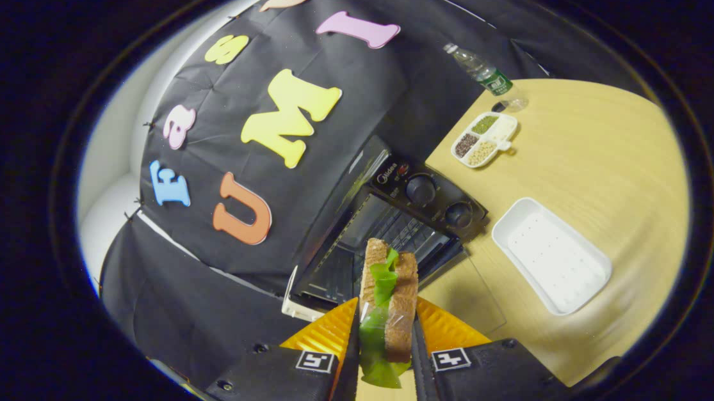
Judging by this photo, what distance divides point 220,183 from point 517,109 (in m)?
1.035

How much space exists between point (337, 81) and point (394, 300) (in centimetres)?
69.9

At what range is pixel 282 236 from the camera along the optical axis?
0.841 metres

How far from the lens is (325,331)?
0.285 ft

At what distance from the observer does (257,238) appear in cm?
84.9

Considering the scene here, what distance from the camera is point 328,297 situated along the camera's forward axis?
0.357 metres

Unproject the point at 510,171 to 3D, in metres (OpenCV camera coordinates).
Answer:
(0.262, -0.064, 0.281)

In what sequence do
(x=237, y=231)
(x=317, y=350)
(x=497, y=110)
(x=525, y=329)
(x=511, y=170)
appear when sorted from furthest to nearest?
(x=237, y=231) > (x=497, y=110) > (x=511, y=170) > (x=525, y=329) > (x=317, y=350)

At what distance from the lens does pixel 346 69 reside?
0.544m

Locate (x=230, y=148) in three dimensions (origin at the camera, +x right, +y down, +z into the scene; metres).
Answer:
(-0.511, -0.244, 0.686)

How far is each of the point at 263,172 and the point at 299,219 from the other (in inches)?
10.03

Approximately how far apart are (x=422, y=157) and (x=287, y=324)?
0.916 metres

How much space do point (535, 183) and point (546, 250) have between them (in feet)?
0.411

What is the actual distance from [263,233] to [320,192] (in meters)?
0.355

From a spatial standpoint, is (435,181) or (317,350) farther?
(435,181)

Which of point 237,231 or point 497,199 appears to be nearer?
point 497,199

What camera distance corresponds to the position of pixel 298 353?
0.060m

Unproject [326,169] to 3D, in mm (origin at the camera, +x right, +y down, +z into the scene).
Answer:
(-109, -125, 710)

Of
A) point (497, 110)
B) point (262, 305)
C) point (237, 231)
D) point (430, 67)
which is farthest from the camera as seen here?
point (237, 231)

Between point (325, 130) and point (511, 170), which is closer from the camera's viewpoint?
point (511, 170)

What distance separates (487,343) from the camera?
2.10 inches

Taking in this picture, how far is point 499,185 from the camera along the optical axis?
293 millimetres

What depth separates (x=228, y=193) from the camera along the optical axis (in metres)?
0.757
